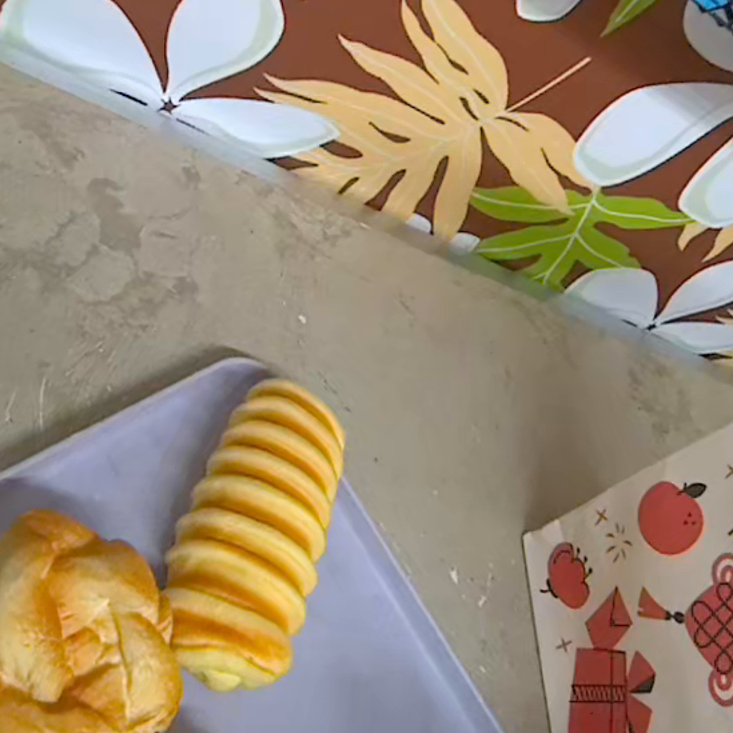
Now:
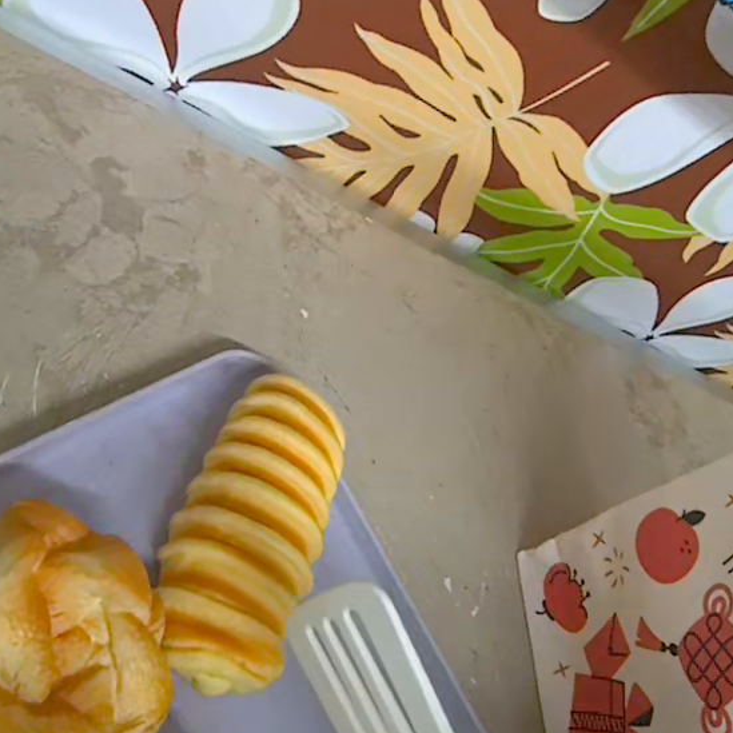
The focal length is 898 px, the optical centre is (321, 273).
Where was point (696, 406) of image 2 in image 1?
[700, 392]
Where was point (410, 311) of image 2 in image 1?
[408, 312]
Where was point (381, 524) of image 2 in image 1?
[384, 518]
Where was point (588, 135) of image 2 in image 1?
[575, 130]
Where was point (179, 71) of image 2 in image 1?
[171, 90]
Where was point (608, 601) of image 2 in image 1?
[610, 575]
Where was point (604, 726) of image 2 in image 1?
[604, 697]
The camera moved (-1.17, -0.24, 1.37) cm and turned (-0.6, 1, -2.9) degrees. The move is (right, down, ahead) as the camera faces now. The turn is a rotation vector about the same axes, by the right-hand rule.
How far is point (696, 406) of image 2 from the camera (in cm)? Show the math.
Same point in image 1: (700, 392)
Lens distortion: small, but non-square pixels can throw off triangulation
Depth by eye ≈ 79.8 cm
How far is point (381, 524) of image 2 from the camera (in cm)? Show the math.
Same point in image 1: (384, 518)
Lens distortion: small, but non-square pixels can throw off triangulation
Depth by eye ≈ 49.2 cm
